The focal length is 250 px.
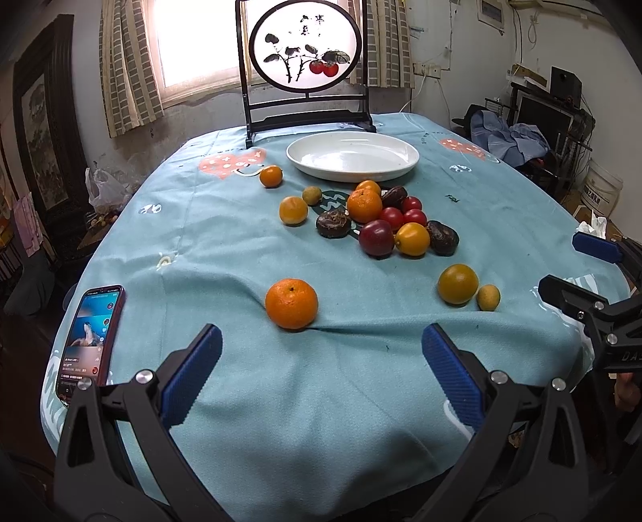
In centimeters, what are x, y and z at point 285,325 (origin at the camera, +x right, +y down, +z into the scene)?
(-2.9, 5.8, 19.3)

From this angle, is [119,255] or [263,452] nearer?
[263,452]

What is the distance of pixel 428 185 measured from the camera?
39.0 cm

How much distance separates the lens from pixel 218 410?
0.141 metres

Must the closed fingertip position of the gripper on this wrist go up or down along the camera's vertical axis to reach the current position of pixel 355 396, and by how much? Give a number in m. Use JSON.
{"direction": "down", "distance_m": 0.061}

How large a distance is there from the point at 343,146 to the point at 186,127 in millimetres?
1037

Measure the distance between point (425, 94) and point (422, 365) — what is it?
151.8 centimetres

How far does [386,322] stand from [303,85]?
2.127 ft

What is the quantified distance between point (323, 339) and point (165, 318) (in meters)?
0.165

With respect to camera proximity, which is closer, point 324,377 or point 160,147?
point 324,377

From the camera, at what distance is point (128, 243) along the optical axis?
0.300 meters

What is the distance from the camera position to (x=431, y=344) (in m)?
0.099

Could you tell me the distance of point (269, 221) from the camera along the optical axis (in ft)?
1.071

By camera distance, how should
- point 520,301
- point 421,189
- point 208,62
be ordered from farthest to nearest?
point 208,62
point 421,189
point 520,301

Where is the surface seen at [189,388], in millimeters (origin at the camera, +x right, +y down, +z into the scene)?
(-49, 50, 73)

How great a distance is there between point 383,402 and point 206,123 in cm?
138.8

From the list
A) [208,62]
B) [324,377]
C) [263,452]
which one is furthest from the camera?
[208,62]

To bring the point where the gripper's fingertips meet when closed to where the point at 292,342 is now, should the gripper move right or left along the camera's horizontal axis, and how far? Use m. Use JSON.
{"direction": "left", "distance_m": 0.023}

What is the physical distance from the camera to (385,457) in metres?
0.111

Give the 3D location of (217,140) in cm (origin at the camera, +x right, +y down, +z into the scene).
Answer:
(-32.9, -36.2, 67.3)

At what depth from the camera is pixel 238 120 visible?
111.2 centimetres

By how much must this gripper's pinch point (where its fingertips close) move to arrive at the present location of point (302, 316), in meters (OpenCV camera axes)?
(-0.014, 0.015, 0.062)

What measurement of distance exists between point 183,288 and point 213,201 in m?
0.187

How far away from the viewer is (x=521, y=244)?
0.263m

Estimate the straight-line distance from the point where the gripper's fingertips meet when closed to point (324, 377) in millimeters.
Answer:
62

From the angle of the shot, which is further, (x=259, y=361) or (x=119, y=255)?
(x=119, y=255)

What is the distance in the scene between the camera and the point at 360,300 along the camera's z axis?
0.743ft
